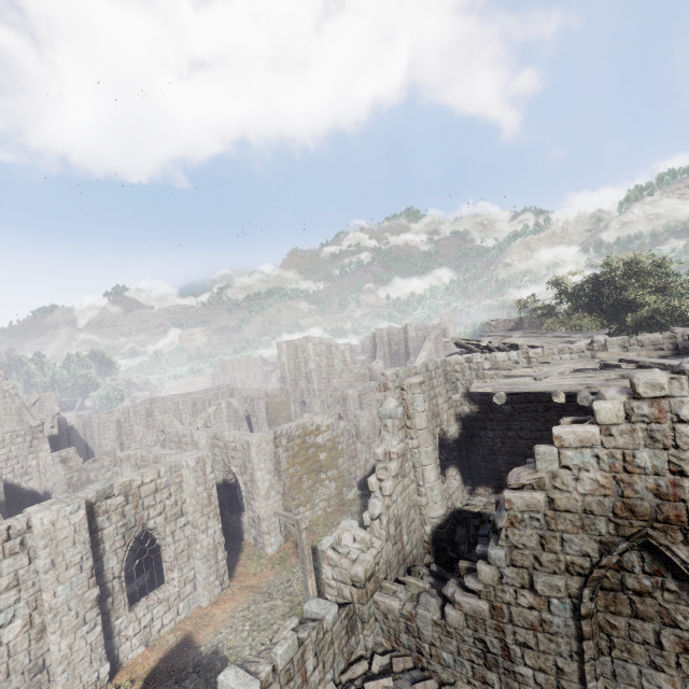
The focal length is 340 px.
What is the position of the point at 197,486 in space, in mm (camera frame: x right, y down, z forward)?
(-6458, 6222, 15141)

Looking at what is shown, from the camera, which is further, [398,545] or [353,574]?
[398,545]

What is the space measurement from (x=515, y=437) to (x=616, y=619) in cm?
1021

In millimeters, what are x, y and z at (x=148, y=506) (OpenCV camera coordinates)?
(-7820, 6448, 13711)

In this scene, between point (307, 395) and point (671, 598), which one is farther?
point (307, 395)

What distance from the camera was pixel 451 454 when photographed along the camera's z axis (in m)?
16.5

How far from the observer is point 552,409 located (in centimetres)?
1530

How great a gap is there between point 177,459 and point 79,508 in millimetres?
3938

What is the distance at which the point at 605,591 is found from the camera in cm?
652

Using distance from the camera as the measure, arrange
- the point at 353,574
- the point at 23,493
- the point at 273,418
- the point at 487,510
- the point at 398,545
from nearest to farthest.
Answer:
the point at 353,574 < the point at 398,545 < the point at 487,510 < the point at 23,493 < the point at 273,418

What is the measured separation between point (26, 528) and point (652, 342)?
22730 millimetres

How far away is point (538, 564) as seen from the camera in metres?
6.91

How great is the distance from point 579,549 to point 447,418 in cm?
997

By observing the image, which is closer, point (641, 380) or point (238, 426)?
point (641, 380)

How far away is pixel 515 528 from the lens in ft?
23.3

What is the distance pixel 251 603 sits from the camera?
14.5 metres

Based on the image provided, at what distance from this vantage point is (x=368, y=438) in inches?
1019

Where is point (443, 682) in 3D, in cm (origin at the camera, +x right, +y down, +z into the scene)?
(232, 795, 812)

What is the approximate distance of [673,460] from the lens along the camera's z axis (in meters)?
5.73

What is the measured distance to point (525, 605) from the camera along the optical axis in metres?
7.08

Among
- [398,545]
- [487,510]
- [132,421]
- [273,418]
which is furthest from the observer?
[273,418]

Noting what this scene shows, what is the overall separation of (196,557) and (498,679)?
12381 millimetres

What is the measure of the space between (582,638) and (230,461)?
1762 cm
